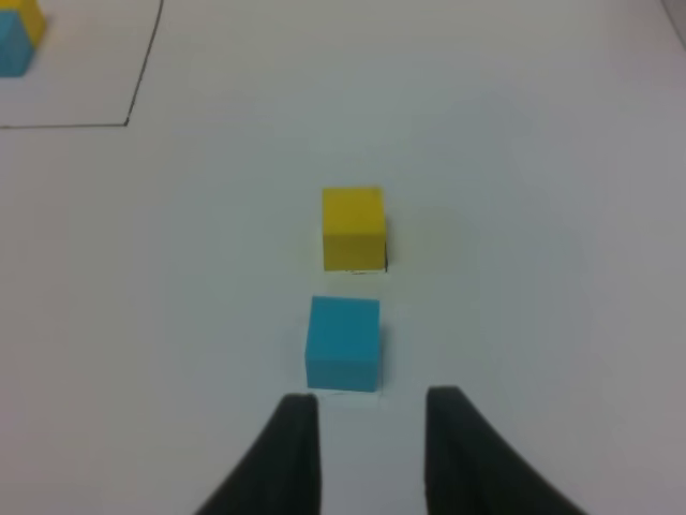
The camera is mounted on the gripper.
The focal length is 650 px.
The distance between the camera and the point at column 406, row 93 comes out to 569 millimeters.
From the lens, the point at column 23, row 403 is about 385 millimeters away.
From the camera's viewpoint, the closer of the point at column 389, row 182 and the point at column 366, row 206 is the point at column 366, row 206.
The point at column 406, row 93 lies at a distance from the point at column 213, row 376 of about 305 millimeters.
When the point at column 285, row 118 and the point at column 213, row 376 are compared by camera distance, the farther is the point at column 285, row 118.
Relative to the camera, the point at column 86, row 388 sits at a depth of 392 millimeters.
